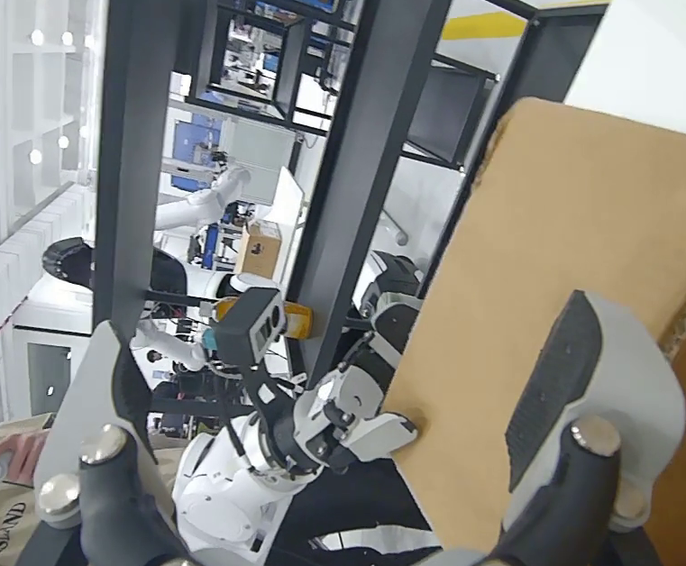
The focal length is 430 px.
I need to know which is nearer the camera, the surface at 611,138 or the surface at 559,326. Reply in plain English. Depth-wise, of the surface at 611,138 and the surface at 559,326, the nearer is the surface at 559,326.
Could you estimate how far the surface at 613,234 is from the camera? Reply in plain English. In this image, the depth of the surface at 613,234 is roughly 6.1 inches.
At what distance from the camera does the surface at 99,414 appear? Reply in plain English. The depth at the surface at 99,414 is 3.5 inches.
depth of the surface at 545,451
Reply in plain English. Measured from the camera, the surface at 545,451 is 2.9 inches away.
For this image, determine the depth of the surface at 136,134. Reply in plain English. In this image, the depth of the surface at 136,134 is roughly 22.9 inches.
